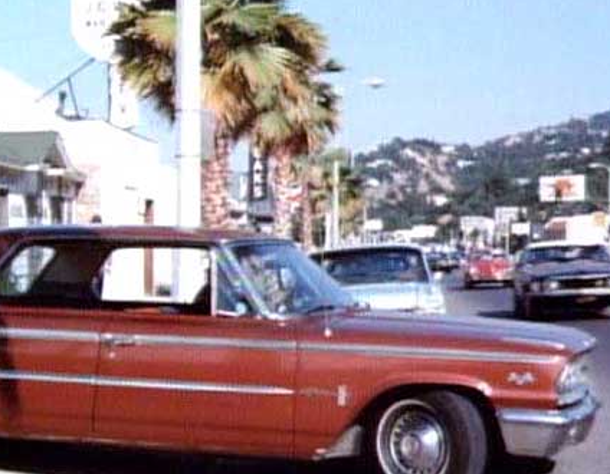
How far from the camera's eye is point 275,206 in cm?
3366

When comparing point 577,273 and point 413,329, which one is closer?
point 413,329

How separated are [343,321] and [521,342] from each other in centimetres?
112

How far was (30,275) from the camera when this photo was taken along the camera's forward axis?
942cm

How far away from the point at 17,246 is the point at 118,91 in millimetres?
29366

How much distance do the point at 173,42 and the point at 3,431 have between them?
12.3 m

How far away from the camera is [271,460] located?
30.4 feet

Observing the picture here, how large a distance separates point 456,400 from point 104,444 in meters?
2.23

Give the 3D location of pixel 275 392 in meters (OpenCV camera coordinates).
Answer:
(-0.18, 0.93, 8.23)

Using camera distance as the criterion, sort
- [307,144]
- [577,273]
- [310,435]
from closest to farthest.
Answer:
[310,435] → [577,273] → [307,144]

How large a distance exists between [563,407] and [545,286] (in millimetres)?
16939

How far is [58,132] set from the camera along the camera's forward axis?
99.8 ft

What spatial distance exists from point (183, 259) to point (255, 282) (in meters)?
3.53

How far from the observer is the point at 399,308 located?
50.4 feet

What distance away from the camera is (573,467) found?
31.7 feet

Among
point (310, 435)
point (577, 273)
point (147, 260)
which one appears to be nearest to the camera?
point (310, 435)

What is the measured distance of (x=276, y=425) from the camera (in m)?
8.24

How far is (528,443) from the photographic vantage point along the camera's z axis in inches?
319

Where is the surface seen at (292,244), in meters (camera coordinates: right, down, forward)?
(-0.09, 0.06, 9.74)

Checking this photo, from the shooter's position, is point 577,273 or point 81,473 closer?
point 81,473

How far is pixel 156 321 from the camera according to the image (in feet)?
28.0

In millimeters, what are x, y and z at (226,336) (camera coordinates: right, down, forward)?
(-473, 603, 8330)

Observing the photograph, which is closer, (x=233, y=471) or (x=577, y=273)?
(x=233, y=471)
